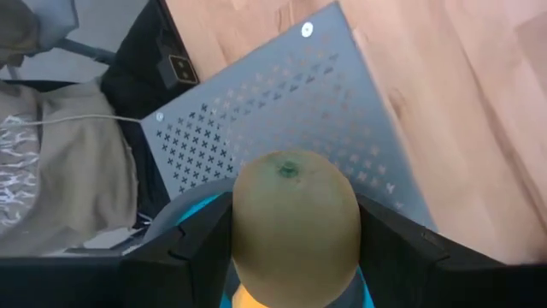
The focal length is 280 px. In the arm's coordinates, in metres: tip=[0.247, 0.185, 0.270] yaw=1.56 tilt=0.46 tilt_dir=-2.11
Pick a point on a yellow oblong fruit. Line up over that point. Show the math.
Yellow oblong fruit: pixel (297, 221)
Going straight down, the gripper lands at: (298, 202)
Offset right in the picture ≈ 0.008 m
Offset up in the picture ≈ 0.003 m
Picture right, in the arm's axes = (cos(yaw), sin(yaw)) = (cos(1.56), sin(1.56)) = (0.011, 1.000)
Picture up, in the arm's axes = (-sin(yaw), cos(yaw)) = (-1.000, 0.011)
Move = offset right × picture right + offset up × picture up = 0.008 × (0.011, 1.000) + 0.003 × (-1.000, 0.011) = (-0.003, 0.008) m
Target = tip + move = (0.247, 0.185) + (-0.003, 0.008) = (0.244, 0.193) m
Length of the move = √((-0.003)² + 0.008²) = 0.009 m
Lined up to begin with (within 0.02 m)? 0.009 < 0.02, so yes
